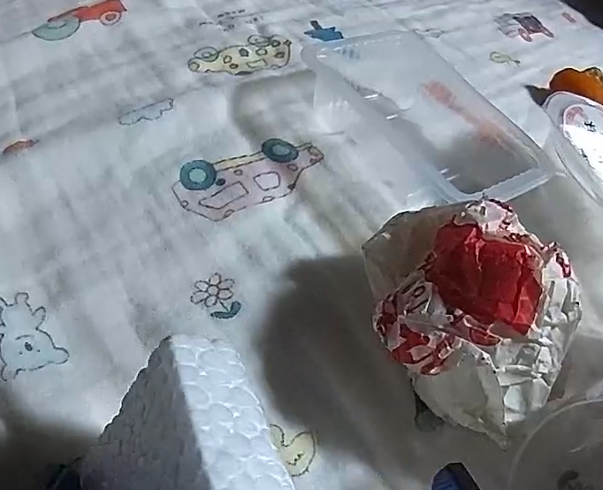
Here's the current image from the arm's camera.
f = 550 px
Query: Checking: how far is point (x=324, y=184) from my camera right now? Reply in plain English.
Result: About 187 mm from the camera.
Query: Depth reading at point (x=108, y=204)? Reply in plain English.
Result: Looks like 164 mm.
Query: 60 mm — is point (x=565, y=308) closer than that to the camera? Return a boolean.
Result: False
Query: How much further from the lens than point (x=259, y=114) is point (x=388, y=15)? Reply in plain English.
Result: 75 mm, approximately.
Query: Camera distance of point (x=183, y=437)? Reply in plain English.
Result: Approximately 83 mm.
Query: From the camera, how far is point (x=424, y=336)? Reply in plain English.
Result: 120 mm from the camera.
